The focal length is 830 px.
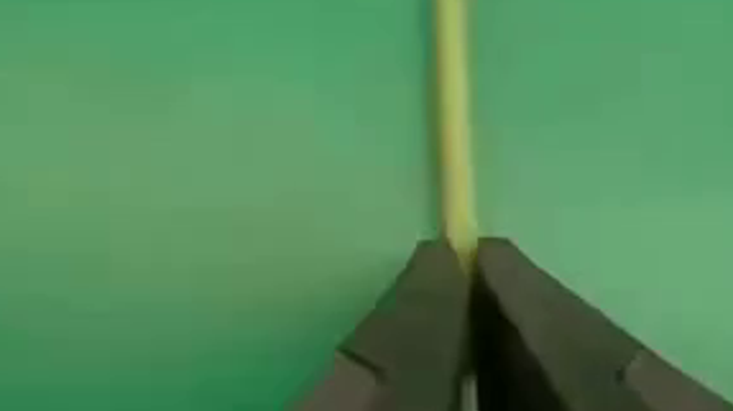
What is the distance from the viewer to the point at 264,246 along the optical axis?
0.373ft

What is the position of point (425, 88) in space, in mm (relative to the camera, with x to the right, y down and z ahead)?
(9, -17, 119)

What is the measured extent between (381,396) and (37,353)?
6.4cm

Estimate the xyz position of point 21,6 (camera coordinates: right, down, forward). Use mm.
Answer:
(-50, -29, 119)

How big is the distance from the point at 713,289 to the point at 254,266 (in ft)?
0.206

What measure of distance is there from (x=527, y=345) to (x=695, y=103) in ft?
0.213

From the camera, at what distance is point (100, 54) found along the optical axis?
0.118 meters

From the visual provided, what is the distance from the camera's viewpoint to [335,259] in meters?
0.113

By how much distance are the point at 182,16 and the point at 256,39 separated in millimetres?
11

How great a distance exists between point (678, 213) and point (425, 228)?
0.036 metres

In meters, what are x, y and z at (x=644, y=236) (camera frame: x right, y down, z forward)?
(0.039, 0.004, 0.115)

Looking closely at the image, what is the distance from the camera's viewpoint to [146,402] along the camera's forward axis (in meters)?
0.109

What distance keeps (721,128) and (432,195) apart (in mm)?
46

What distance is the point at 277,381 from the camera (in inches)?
4.35

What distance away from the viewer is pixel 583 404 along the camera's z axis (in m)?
0.065

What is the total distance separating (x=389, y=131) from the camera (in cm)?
11.7

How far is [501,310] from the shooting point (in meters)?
0.086

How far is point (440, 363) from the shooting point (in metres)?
0.069
